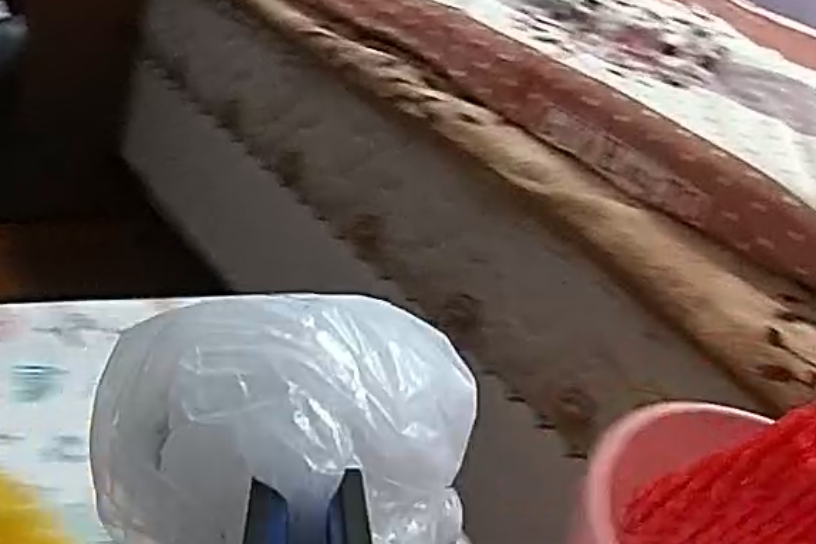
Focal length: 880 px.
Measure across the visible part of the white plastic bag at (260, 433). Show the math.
Real size ≈ 6.2 cm
Opposite edges: (89, 443), (473, 421)
Apparent size = √((473 − 89)² + (443 − 421)²) = 385 px
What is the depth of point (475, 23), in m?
0.888
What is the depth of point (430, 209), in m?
0.862
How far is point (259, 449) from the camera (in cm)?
11.8
